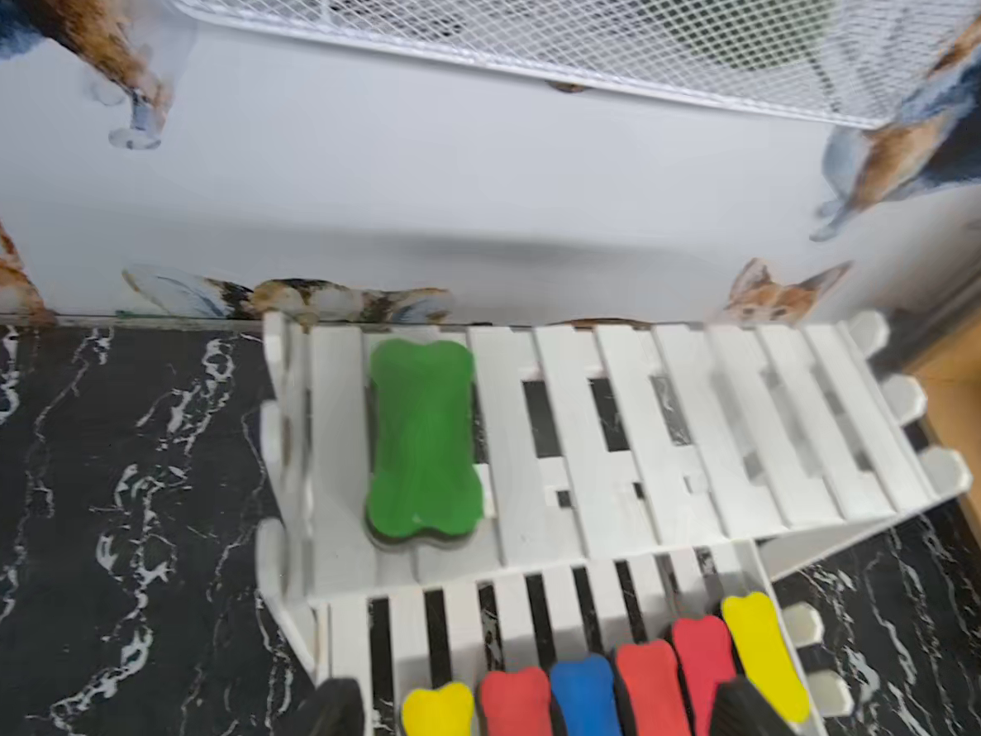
Prompt: Give me a length estimate for the green eraser located at (422, 497).
A. 3cm
B. 1cm
C. 7cm
Response: C. 7cm

Prompt: I'd like to know the width of the green eraser located at (422, 497).
A. 3cm
B. 2cm
Response: A. 3cm

Prompt: Looking at this photo, is the green eraser located at (422, 497) or the yellow eraser located at (439, 710) farther from where the picture was taken?
A. the yellow eraser
B. the green eraser
Response: A. the yellow eraser

Prompt: What's the depth to the top tier located at (659, 438)?
A. 17cm
B. 24cm
C. 12cm
D. 34cm
Response: B. 24cm

